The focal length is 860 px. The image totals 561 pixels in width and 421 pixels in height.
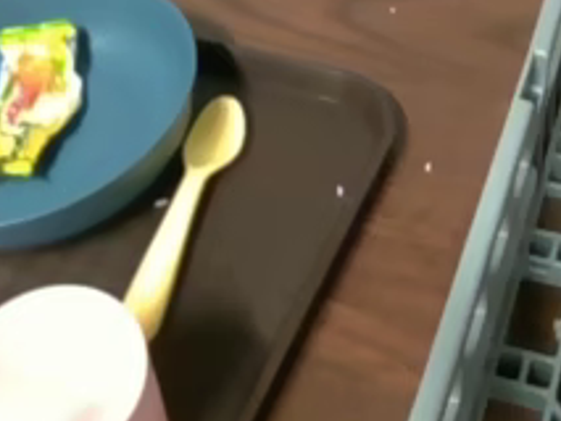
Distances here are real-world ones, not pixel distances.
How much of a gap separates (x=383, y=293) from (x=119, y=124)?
0.195 metres

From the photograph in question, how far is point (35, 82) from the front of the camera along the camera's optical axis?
20.45 inches

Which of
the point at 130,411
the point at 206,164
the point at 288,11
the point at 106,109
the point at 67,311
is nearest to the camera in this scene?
the point at 130,411

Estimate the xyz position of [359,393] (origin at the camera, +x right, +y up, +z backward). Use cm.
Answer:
(3.7, -8.4, -39.2)

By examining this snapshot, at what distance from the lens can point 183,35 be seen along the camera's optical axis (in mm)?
485

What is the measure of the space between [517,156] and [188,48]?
21.4 cm

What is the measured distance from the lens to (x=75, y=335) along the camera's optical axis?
0.353 meters

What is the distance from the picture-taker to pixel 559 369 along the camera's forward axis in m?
0.365

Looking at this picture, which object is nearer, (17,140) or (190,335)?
(190,335)

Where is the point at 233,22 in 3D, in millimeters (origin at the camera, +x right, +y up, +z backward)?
(-31, 125, -568)

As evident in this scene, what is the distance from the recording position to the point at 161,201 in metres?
0.474

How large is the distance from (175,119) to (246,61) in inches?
3.65

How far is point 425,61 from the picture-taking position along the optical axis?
1.703 feet

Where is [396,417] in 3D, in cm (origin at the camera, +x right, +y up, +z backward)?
(5.2, -9.3, -38.3)

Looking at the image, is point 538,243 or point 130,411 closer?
point 130,411

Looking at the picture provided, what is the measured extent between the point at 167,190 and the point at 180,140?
3.0 cm

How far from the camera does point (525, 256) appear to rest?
40.0cm

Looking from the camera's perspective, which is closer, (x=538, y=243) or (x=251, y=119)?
(x=538, y=243)

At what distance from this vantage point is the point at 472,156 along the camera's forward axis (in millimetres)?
468

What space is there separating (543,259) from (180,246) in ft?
0.596

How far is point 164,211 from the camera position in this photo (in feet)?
1.541

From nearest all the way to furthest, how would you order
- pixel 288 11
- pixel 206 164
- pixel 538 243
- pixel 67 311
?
pixel 67 311
pixel 538 243
pixel 206 164
pixel 288 11

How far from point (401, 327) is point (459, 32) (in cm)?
21.3
